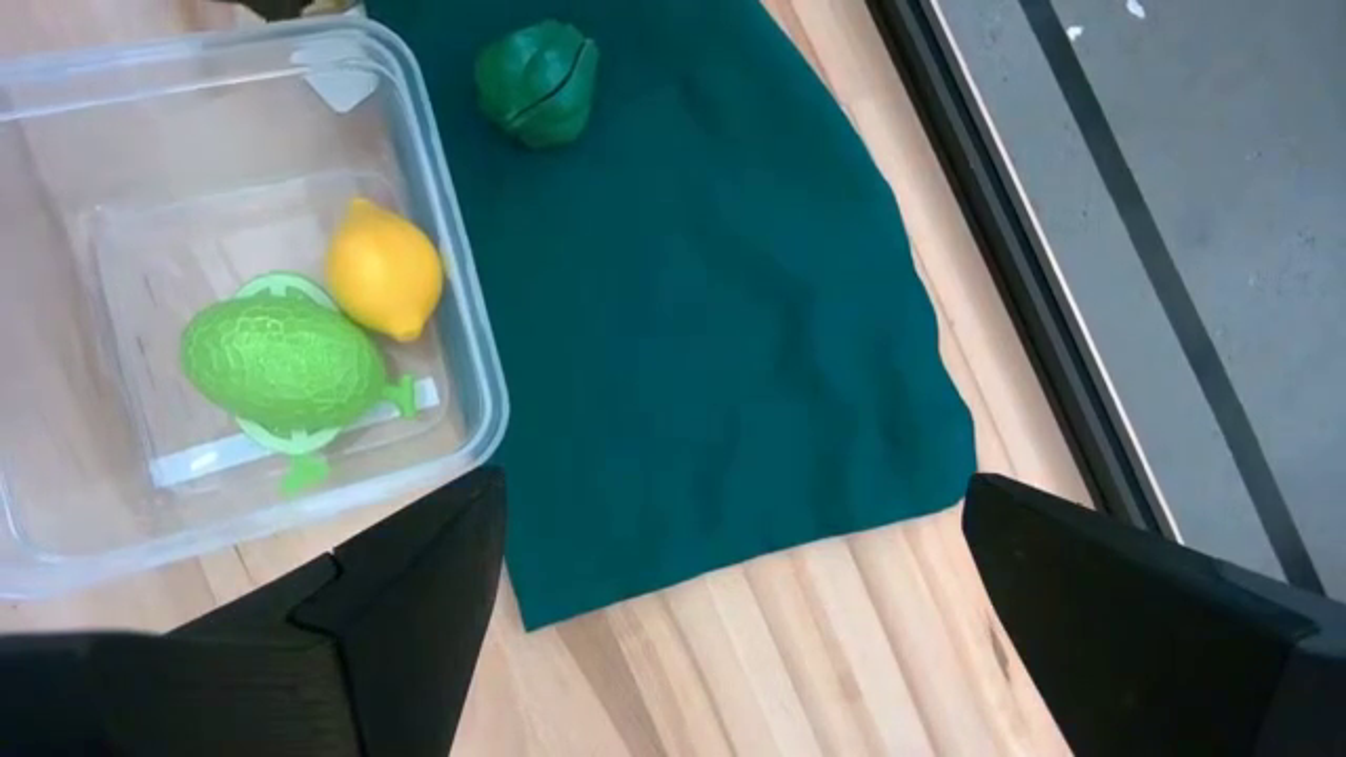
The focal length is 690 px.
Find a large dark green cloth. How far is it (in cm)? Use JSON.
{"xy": [695, 297], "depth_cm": 32.0}
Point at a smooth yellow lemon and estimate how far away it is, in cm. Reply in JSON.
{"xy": [390, 270], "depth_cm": 26.1}
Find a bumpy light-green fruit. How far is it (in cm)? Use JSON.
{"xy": [280, 358], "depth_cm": 24.2}
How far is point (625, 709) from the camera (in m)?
0.296
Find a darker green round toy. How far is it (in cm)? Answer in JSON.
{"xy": [537, 87], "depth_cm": 28.1}
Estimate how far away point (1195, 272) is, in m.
1.427
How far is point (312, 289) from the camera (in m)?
0.265
